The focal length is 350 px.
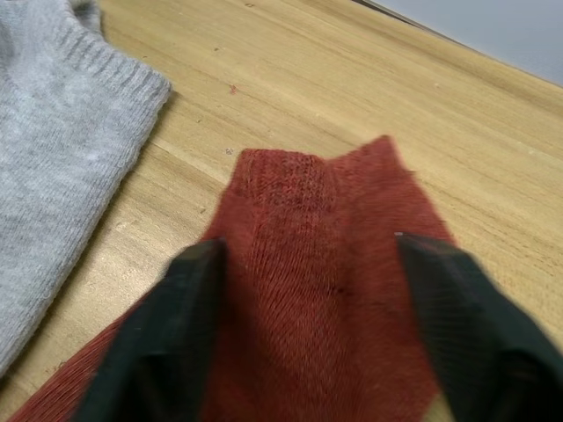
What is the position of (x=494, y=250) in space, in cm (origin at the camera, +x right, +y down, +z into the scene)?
(8.1, 1.5, 12.7)

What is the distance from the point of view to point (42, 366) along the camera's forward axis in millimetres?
103

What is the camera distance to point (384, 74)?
6.10 inches

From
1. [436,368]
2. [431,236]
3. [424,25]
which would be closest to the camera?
[436,368]

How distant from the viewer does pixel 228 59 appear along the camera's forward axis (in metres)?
0.158

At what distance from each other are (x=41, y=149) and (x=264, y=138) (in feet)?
0.270

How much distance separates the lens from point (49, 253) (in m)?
0.110

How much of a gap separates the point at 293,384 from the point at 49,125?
0.125 metres

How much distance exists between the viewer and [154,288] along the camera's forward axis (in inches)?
2.89

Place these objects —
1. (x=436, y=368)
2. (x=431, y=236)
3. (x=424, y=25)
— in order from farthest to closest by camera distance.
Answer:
1. (x=424, y=25)
2. (x=431, y=236)
3. (x=436, y=368)

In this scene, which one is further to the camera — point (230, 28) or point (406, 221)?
point (230, 28)

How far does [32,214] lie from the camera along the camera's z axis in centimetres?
11.3

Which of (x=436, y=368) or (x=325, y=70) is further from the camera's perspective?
(x=325, y=70)

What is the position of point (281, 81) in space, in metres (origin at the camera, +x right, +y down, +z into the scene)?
(0.002, -0.058, 0.154)

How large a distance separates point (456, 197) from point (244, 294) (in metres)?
0.092

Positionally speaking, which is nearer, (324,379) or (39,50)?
(324,379)

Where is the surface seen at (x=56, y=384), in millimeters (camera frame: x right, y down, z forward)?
(-57, 45, 89)

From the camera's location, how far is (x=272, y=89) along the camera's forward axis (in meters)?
0.152

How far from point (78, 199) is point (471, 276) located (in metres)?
0.121

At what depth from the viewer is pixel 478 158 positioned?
14.1cm

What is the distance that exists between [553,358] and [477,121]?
0.116 meters

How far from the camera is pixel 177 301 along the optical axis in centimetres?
7.0

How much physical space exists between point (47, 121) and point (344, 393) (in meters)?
0.138
